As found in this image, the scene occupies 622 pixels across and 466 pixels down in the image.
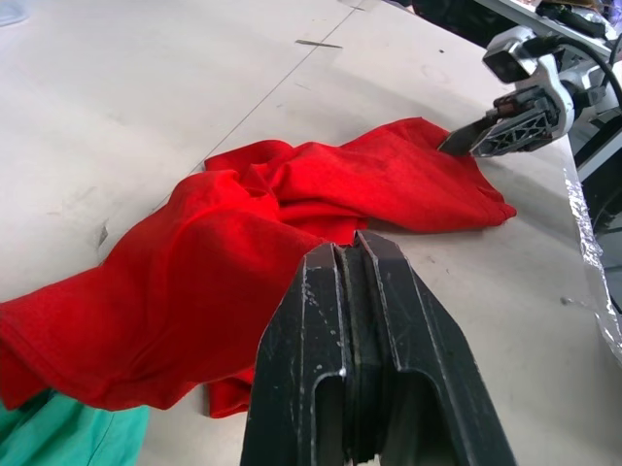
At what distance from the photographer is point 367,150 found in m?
0.344

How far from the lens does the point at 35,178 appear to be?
265mm

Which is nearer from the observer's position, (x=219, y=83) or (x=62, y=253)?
(x=62, y=253)

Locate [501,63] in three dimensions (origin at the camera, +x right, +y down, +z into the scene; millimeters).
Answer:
(177, -156, 351)

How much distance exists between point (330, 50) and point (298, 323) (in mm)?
529

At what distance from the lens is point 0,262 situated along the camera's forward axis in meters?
0.220

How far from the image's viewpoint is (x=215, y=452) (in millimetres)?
183

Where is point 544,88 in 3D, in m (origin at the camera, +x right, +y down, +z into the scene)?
(0.209, -0.128, 0.338)

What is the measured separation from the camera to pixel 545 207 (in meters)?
0.411

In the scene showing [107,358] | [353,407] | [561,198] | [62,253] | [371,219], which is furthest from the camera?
[561,198]

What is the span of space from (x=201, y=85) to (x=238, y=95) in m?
0.039

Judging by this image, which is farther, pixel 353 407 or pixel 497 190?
pixel 497 190

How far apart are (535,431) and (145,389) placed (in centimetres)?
22.9

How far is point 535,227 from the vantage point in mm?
381

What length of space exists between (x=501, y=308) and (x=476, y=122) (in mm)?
195

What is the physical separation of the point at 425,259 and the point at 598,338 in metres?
0.152

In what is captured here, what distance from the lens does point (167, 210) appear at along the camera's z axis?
21.5cm

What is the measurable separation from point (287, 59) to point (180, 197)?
0.333 metres

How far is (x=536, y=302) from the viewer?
312mm

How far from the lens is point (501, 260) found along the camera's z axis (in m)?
0.335

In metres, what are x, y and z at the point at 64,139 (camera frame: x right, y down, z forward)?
(-0.193, -0.073, 0.296)

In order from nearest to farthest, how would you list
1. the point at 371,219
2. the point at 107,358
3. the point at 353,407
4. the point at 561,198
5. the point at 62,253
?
the point at 353,407, the point at 107,358, the point at 62,253, the point at 371,219, the point at 561,198

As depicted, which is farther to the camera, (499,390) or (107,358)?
(499,390)
